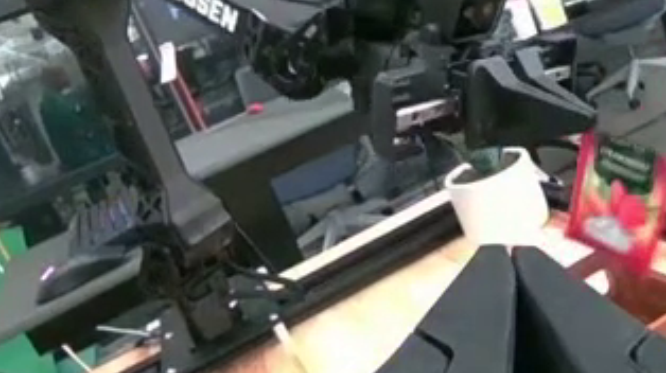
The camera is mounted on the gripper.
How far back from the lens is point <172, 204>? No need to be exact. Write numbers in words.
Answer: Sixty-eight centimetres
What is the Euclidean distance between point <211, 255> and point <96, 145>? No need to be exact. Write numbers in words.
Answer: Three hundred twenty-one centimetres
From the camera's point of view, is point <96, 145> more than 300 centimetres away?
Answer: Yes
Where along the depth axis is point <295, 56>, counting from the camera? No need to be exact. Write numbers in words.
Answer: Fifty-three centimetres
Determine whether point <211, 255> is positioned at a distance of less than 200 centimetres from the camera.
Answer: Yes
